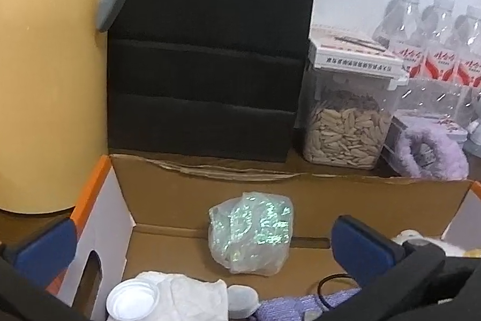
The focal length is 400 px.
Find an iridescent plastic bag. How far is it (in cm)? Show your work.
Position in the image: (250, 232)
Edges: (208, 230), (292, 235)
Size in the image = sqrt((292 - 208)**2 + (235 - 230)**2) = 84 px
Actual size ~ 6.0 cm
Depth = focal length * actual size / size in the image = 400 * 6.0 / 84 = 28.6 cm
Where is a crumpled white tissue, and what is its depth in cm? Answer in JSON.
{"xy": [186, 299], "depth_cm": 20.5}
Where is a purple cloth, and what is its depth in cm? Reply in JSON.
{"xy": [288, 310], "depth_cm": 24.8}
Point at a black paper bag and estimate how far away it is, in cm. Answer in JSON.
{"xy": [213, 15], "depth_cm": 42.9}
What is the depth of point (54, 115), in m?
0.313
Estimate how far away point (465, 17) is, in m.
0.510
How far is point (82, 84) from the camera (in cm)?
32.4
